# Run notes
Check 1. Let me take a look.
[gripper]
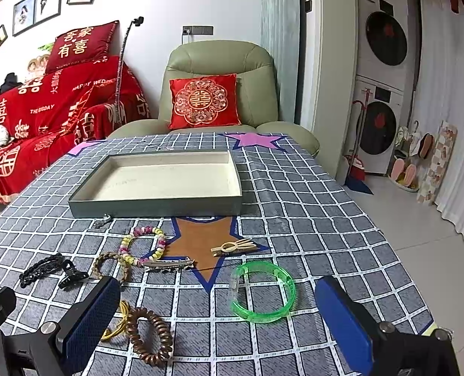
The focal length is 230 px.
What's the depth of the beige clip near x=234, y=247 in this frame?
288 mm
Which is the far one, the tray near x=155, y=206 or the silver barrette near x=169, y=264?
The tray
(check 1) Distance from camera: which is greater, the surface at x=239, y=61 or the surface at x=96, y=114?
The surface at x=239, y=61
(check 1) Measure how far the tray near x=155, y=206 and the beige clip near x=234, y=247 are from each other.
140 mm
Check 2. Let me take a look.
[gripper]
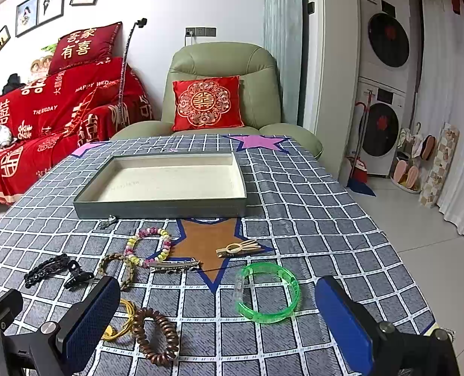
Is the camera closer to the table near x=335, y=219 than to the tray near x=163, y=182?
Yes
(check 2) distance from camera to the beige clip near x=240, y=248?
287 mm
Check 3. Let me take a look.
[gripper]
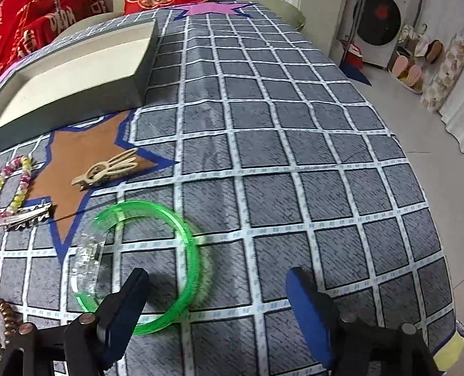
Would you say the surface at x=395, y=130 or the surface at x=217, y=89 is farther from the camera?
The surface at x=395, y=130
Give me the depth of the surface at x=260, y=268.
123 mm
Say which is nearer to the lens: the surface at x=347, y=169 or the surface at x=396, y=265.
The surface at x=396, y=265
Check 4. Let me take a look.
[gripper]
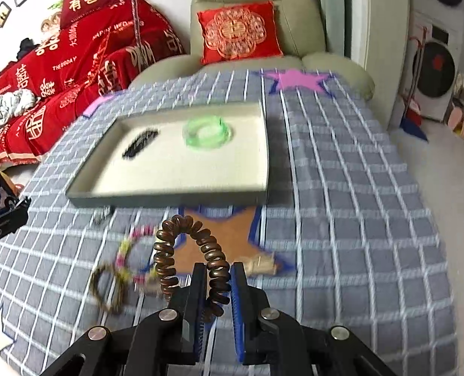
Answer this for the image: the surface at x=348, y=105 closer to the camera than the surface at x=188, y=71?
Yes
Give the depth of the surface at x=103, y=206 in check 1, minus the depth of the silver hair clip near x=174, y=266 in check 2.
67 mm
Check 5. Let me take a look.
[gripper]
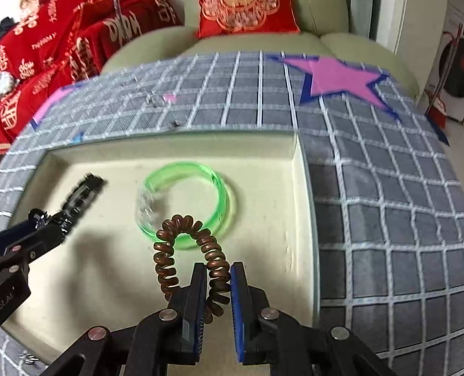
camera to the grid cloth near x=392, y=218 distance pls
173 mm
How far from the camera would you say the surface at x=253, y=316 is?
72 mm
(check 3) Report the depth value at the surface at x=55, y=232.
127 mm
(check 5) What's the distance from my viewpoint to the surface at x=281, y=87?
298 mm
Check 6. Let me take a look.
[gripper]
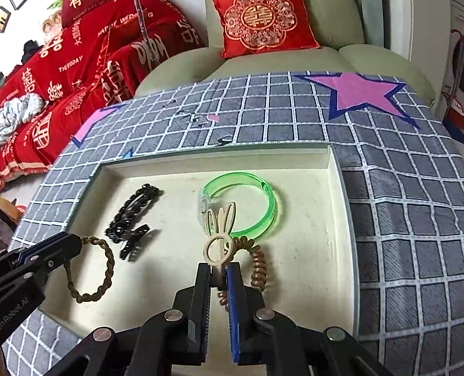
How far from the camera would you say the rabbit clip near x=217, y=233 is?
136 mm
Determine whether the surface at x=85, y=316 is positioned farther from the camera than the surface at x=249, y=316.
Yes
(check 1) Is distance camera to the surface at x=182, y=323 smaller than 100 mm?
No
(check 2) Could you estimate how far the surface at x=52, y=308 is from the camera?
183 mm
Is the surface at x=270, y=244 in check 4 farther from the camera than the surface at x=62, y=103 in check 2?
No
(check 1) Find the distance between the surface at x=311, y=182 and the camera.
488 mm
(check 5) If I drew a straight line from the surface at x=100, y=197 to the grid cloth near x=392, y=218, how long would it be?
281 mm
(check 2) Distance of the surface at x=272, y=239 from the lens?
324 mm
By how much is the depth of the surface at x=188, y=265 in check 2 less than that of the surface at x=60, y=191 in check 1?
149 mm
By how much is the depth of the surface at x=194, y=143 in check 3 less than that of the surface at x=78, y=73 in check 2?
1271 mm
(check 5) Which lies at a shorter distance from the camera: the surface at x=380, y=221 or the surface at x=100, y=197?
The surface at x=380, y=221
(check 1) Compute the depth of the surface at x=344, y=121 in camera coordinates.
1405 mm
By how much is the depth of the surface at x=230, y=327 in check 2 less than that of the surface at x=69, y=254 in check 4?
52 mm
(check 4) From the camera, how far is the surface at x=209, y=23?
1015 mm
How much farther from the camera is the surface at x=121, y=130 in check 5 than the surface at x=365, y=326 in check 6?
137 mm
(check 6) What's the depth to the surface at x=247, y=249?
185 mm
